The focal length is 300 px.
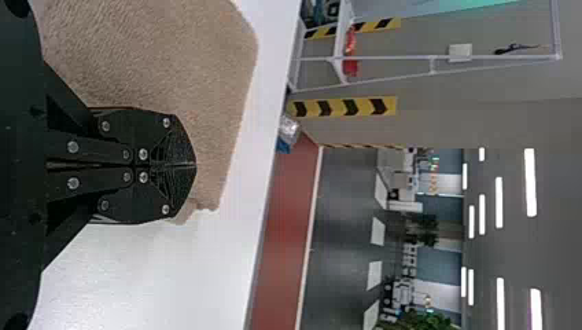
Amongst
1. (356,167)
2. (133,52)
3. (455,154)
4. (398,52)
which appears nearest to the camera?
(133,52)

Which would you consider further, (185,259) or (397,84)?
(397,84)

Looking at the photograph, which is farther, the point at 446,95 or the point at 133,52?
the point at 446,95

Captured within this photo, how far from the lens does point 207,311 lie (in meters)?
0.304

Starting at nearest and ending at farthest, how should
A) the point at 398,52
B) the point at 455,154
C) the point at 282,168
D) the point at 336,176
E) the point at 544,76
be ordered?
the point at 544,76 < the point at 398,52 < the point at 282,168 < the point at 336,176 < the point at 455,154

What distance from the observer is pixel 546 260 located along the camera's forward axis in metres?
4.381

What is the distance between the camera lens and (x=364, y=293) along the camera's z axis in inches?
222.83

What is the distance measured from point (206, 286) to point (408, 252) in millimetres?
13629

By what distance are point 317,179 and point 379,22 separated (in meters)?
1.577

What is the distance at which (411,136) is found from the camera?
232.8cm

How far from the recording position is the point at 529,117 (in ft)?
5.871

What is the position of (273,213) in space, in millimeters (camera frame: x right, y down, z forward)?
(-166, 384, 2297)

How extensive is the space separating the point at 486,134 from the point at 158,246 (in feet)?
7.752

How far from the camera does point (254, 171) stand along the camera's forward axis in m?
0.376

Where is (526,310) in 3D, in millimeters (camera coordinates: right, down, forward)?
(3966, 2510, 5075)

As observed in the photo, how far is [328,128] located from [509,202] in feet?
19.514

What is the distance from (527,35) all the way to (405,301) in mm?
7972

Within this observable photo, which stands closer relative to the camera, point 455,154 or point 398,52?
point 398,52

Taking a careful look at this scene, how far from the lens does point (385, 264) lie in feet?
26.379

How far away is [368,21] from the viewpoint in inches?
87.68

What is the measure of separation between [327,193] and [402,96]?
1748mm

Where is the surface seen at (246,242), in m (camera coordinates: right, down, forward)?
(-0.060, 0.097, 0.365)

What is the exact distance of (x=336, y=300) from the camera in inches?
156.42
